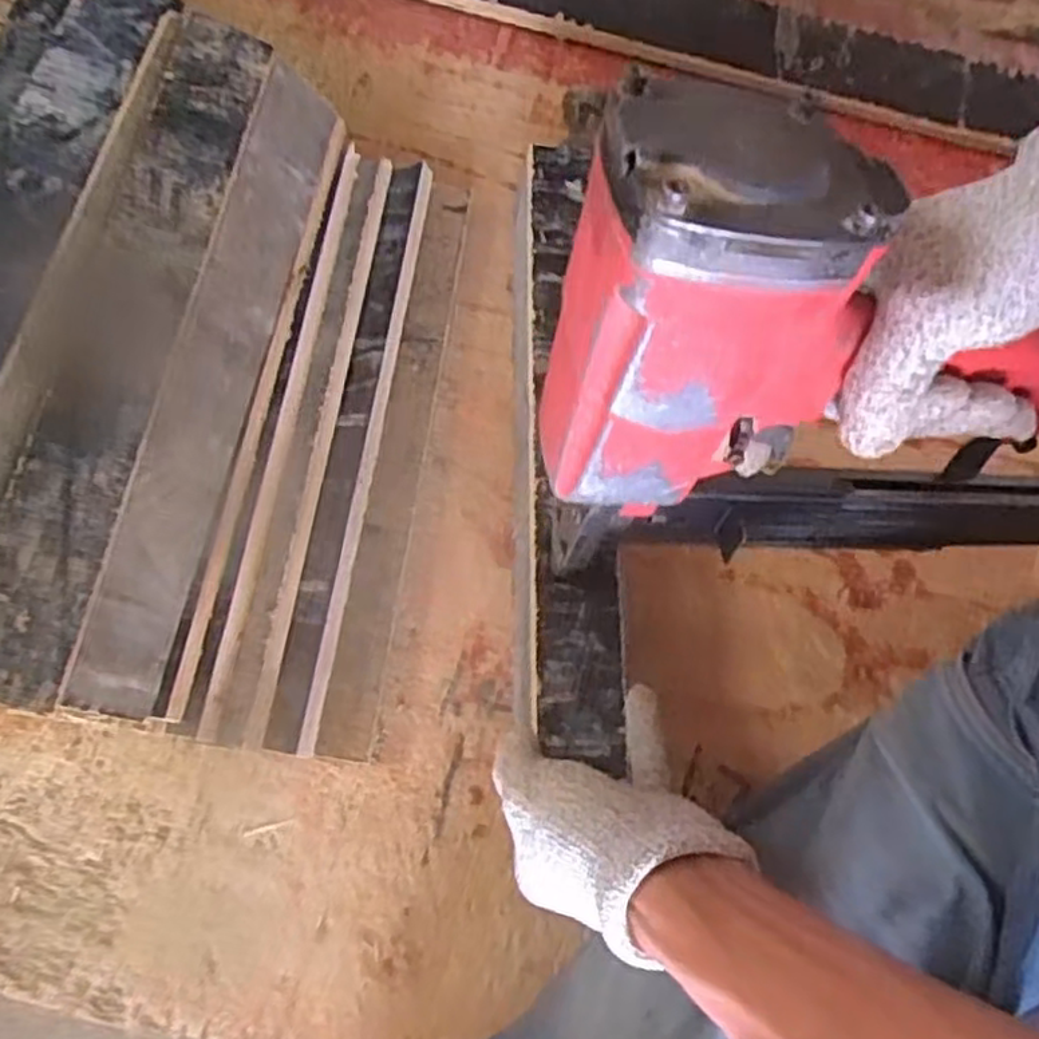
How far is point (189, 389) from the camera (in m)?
0.44
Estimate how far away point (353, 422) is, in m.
0.49
